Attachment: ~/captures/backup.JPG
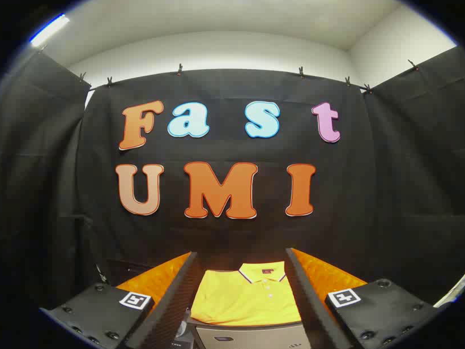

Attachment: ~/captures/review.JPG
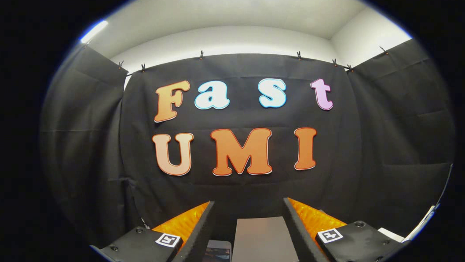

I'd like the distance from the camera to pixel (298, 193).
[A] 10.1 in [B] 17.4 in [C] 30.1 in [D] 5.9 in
C
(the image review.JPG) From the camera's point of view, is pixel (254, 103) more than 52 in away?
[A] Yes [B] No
B
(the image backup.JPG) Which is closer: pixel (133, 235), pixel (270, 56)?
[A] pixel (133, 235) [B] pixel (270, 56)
A
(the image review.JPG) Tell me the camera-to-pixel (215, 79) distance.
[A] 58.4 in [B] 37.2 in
B
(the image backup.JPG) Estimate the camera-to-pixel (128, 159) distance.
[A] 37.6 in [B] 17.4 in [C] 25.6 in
A
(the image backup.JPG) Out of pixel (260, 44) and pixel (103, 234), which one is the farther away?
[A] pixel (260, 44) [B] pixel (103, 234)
A
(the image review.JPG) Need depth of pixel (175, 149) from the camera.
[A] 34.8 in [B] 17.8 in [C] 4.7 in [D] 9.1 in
A
